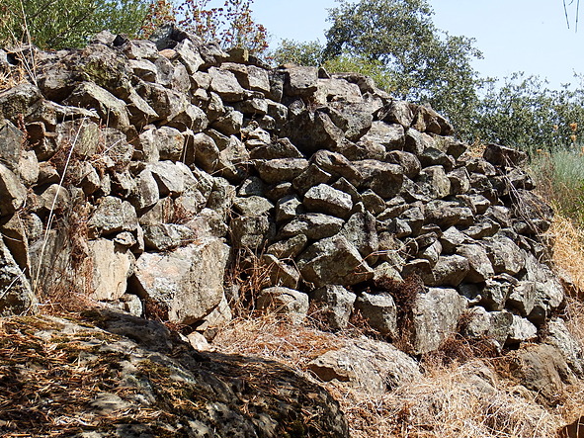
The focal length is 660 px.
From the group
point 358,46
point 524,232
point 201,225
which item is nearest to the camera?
point 201,225

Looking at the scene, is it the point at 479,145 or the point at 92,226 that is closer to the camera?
the point at 92,226

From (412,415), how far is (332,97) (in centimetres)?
345

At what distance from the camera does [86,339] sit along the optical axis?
8.71 feet

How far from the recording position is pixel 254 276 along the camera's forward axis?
506cm

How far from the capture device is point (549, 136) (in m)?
13.6

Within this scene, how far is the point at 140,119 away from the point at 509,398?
337 centimetres

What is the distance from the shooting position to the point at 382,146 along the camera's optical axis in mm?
6001

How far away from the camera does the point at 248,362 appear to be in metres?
3.12

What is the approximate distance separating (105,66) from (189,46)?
4.49 ft

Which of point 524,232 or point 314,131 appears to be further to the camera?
point 524,232

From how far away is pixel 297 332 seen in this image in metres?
4.75

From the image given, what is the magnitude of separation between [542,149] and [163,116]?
1011 centimetres

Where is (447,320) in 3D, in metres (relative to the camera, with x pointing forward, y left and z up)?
(5.53, -1.31, -0.86)

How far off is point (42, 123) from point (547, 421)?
3941 millimetres

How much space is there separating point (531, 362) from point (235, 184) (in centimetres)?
297

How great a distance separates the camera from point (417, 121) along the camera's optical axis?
6.72 meters

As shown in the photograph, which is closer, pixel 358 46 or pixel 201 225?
pixel 201 225

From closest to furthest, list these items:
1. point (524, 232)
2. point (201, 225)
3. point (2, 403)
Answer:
point (2, 403)
point (201, 225)
point (524, 232)

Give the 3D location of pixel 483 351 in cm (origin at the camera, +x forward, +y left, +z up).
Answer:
(563, -165, -114)

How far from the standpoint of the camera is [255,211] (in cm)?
525

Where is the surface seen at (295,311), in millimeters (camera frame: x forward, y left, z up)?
(4938, -31, -696)

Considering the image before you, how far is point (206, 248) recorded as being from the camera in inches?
180
